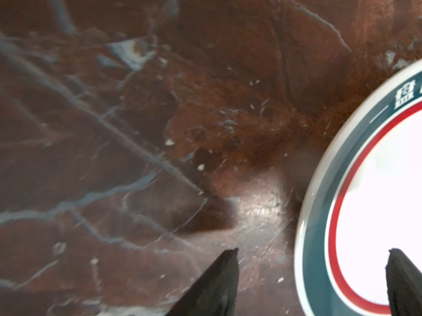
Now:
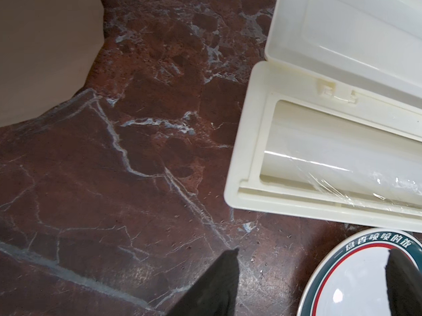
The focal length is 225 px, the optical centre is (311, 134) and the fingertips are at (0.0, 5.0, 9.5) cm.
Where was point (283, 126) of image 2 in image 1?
out of view
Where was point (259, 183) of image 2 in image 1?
out of view
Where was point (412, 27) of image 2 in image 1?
out of view
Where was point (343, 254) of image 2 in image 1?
[388, 117]
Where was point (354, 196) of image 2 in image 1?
out of view
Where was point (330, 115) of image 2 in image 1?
out of view
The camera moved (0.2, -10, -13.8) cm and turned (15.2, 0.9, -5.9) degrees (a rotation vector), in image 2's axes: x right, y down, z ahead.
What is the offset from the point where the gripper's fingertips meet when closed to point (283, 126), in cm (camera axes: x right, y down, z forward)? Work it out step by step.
Match in image 1: out of view, so can't triangulate
Depth ≈ 15.1 cm
Right of the camera = (x - centre x) · depth / focal length = (283 - 311) · 15.1 / 225 = -1.9 cm
Down from the camera = (y - centre y) · depth / focal length = (126 - 134) · 15.1 / 225 = -0.5 cm
From the fingertips = (right, down, depth) - fingertips = (-1.9, -0.5, 15.1) - (0.0, 5.0, 9.5) = (-1.9, -5.5, 5.6) cm
Between the fingers? no
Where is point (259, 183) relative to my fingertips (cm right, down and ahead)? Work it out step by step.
Match in image 1: out of view, so can't triangulate
Depth ≈ 14.4 cm
Right of the camera ≈ -3.4 cm
Down from the camera ≈ 2.9 cm
From the fingertips = (right, down, depth) - fingertips = (-3.4, 2.9, 14.4) - (0.0, 5.0, 9.5) = (-3.4, -2.1, 4.9) cm
Between the fingers? no
